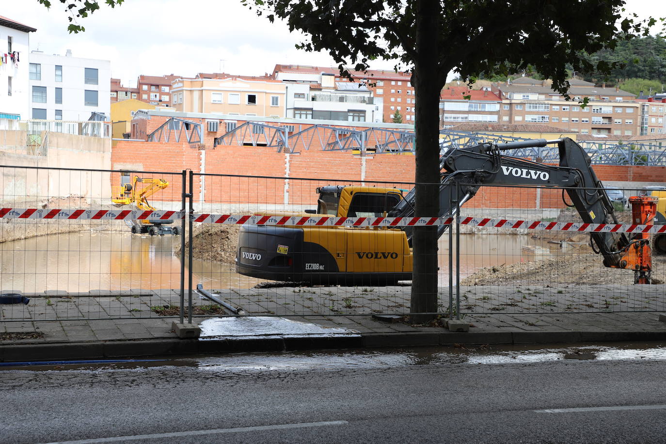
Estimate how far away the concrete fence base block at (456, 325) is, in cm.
880.5
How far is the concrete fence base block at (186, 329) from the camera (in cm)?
778.3
